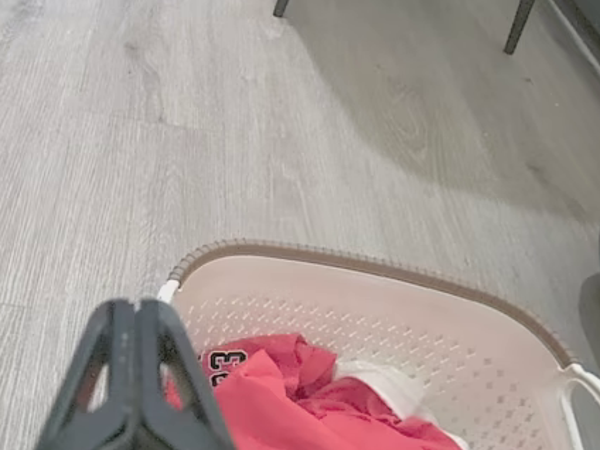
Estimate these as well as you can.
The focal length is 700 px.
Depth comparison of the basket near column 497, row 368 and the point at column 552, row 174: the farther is the point at column 552, row 174.
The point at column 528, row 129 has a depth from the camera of 1052 millimeters.
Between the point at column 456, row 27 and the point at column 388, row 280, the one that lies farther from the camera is the point at column 456, row 27.
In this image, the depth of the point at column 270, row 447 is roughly 495 millimeters.
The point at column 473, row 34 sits 1226 millimeters from the camera.
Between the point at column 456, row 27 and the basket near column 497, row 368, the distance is 800 millimeters.
